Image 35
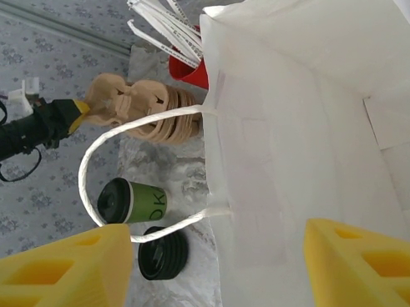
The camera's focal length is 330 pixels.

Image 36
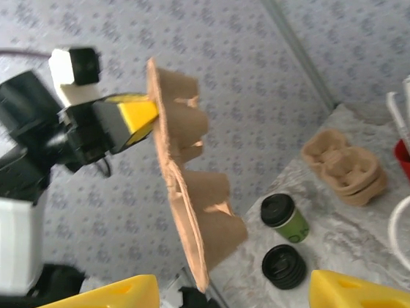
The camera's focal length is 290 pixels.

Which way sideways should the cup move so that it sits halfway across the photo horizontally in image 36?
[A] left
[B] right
A
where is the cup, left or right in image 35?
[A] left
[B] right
A
